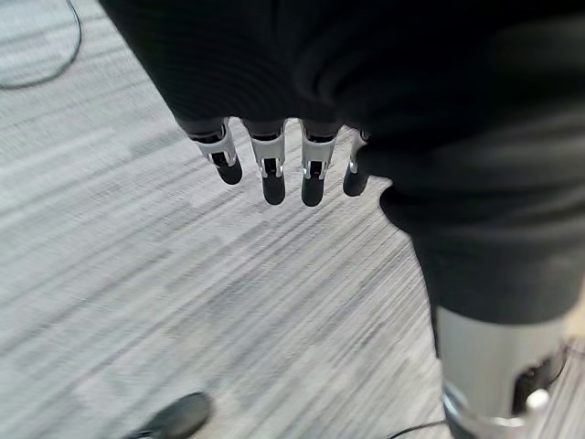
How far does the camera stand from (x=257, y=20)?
4.8cm

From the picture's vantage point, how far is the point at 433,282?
0.255 ft

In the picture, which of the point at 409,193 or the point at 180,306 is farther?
the point at 180,306

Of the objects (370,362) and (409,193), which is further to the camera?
(370,362)

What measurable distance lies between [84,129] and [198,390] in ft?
1.692

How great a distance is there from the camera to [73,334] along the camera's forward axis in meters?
0.455

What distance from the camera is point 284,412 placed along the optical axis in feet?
1.665

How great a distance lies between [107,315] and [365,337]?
0.481m

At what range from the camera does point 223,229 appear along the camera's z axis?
57.0cm

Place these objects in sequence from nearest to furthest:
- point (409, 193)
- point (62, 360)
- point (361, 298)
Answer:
point (409, 193), point (62, 360), point (361, 298)

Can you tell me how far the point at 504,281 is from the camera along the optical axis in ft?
0.212

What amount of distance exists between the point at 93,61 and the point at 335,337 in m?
0.737

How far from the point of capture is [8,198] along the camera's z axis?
18.49 inches

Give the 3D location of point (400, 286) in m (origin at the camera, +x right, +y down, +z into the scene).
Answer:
(0.242, 0.119, 0.672)

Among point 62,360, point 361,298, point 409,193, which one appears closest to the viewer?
point 409,193

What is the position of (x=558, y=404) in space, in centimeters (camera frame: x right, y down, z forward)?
(69.1, 44.8, 74.6)

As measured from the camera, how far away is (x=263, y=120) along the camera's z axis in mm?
89

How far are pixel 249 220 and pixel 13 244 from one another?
0.387 meters

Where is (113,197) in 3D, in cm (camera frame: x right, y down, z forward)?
(-33.6, -7.1, 52.1)

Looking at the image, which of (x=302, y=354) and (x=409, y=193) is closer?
(x=409, y=193)

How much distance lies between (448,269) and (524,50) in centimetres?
5.3

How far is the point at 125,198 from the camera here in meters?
0.527

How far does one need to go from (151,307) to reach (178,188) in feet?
0.749
